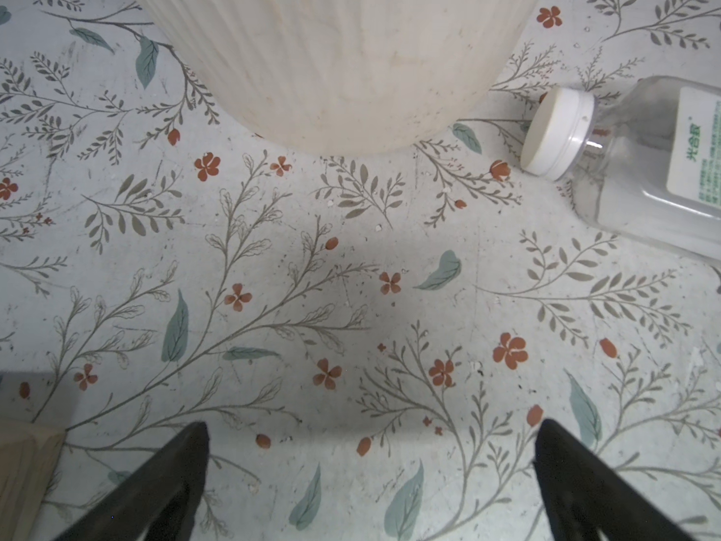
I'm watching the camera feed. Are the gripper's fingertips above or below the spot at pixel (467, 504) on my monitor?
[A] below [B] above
B

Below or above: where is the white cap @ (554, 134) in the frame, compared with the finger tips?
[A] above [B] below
A

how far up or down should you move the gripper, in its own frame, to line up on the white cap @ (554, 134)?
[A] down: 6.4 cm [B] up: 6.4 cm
B

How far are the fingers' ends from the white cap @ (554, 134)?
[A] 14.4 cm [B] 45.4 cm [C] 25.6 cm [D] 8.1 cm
A

